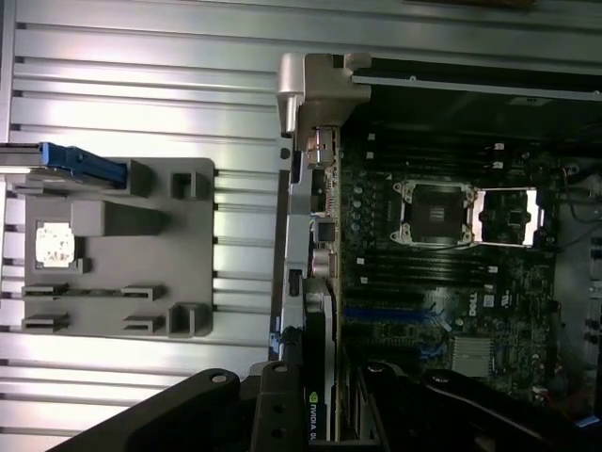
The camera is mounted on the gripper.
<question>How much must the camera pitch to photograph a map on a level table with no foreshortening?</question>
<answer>Around 1°.</answer>
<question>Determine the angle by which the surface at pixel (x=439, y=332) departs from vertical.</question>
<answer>Around 89°.</answer>
